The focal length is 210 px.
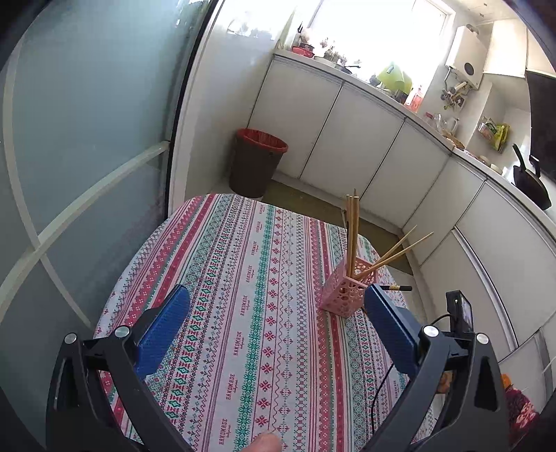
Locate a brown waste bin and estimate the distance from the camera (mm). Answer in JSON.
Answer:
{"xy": [255, 162], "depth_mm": 958}

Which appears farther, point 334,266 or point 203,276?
point 334,266

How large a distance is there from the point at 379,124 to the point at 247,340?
1178mm

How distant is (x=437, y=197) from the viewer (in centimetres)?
102.8

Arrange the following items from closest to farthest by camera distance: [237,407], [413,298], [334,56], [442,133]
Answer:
[237,407] → [413,298] → [442,133] → [334,56]

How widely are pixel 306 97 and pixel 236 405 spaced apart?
1.221 metres

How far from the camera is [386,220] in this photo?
1320mm

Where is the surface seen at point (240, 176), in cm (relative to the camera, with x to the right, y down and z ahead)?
(-18.4, -25.4, 102.2)

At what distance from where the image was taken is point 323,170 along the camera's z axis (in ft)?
3.973

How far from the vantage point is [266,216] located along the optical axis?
0.548m

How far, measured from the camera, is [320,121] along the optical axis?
3.419 ft

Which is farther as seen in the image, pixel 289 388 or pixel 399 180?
pixel 399 180

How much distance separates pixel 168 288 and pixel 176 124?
26.1cm

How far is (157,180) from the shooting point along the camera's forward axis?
1.031ft

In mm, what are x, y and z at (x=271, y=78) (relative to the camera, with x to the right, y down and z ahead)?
(-34, -796, 940)

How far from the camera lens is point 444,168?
3.302 feet

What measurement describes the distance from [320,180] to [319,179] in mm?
12

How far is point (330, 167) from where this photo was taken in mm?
1189
